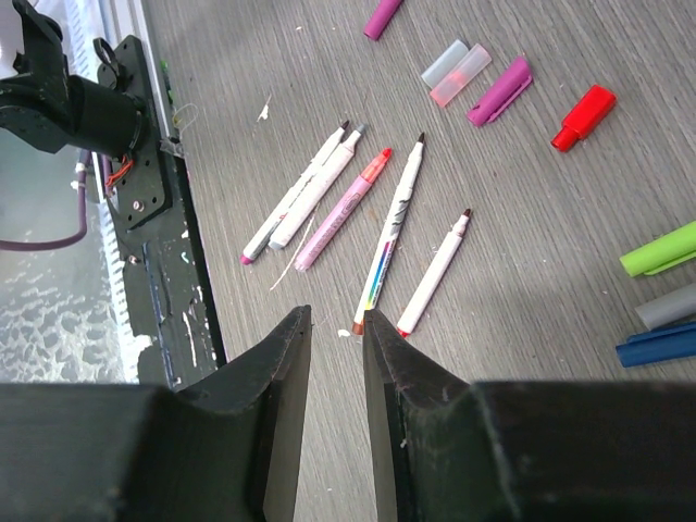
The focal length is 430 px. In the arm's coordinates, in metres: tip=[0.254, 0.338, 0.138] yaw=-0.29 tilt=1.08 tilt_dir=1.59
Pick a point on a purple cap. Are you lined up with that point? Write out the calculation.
Purple cap: at (516, 78)
Where the gripper would land, going straight down: (440, 317)
Error right in the picture ≈ 0.052 m
Error up in the picture ≈ 0.131 m
Picture right, in the arm's axes = (cos(yaw), sin(yaw)) = (cos(-0.29), sin(-0.29)) = (0.958, -0.286)
Picture up, in the arm's axes = (-sin(yaw), cos(yaw)) = (0.286, 0.958)
Move = error right * picture right + error up * picture up = 0.052 * (0.958, -0.286) + 0.131 * (0.286, 0.958) = (0.087, 0.111) m
Goal = tip + move = (0.254, 0.338) + (0.087, 0.111) = (0.341, 0.449) m
Distance to move = sqrt(0.087^2 + 0.111^2) = 0.141 m
Lined up (within 0.02 m)? 0.141 >= 0.02, so no
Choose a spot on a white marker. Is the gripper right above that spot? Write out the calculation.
White marker: at (257, 244)
Where the gripper would land, going straight down: (440, 317)
Error right in the picture ≈ -0.140 m
Error up in the picture ≈ 0.056 m
Picture right, in the arm's axes = (cos(yaw), sin(yaw)) = (cos(-0.29), sin(-0.29)) = (0.958, -0.286)
Picture up, in the arm's axes = (-sin(yaw), cos(yaw)) = (0.286, 0.958)
Move = error right * picture right + error up * picture up = -0.140 * (0.958, -0.286) + 0.056 * (0.286, 0.958) = (-0.118, 0.094) m
Goal = tip + move = (0.254, 0.338) + (-0.118, 0.094) = (0.136, 0.432) m
Distance to move = sqrt((-0.118)^2 + 0.094^2) = 0.151 m
Lined up (within 0.02 m)? 0.151 >= 0.02, so no
